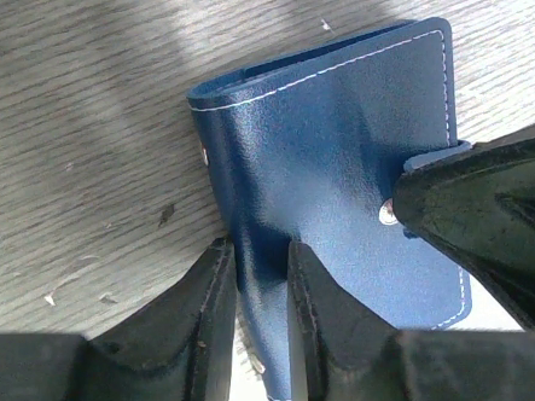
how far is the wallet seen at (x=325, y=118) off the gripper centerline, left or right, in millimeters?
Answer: Right 18 millimeters.
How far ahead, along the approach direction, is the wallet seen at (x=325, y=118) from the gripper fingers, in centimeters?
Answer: 1.8 centimeters.
